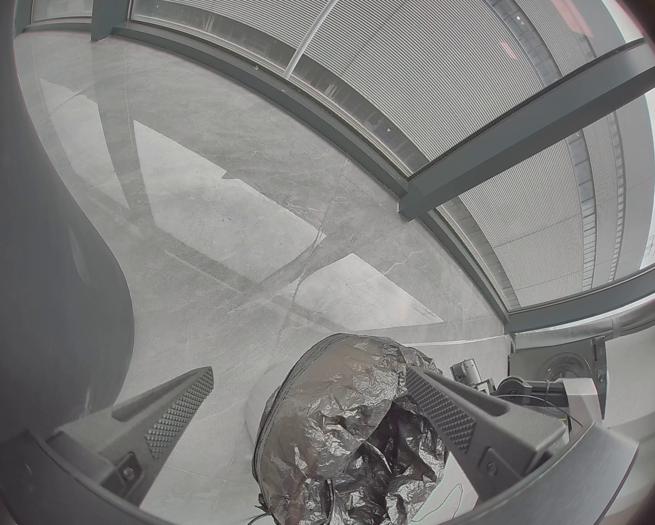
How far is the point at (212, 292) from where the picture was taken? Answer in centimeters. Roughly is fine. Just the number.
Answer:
32
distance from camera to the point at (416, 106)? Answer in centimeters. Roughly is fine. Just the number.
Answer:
56
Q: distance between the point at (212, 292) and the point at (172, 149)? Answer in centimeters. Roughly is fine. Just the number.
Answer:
33
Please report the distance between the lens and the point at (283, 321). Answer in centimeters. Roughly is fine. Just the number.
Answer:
38
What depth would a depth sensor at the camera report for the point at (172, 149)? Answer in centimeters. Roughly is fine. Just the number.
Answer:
34
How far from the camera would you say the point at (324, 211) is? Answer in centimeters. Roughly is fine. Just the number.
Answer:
53
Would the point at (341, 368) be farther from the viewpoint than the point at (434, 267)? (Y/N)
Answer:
N
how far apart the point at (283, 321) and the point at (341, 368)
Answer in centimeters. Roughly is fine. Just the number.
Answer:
24
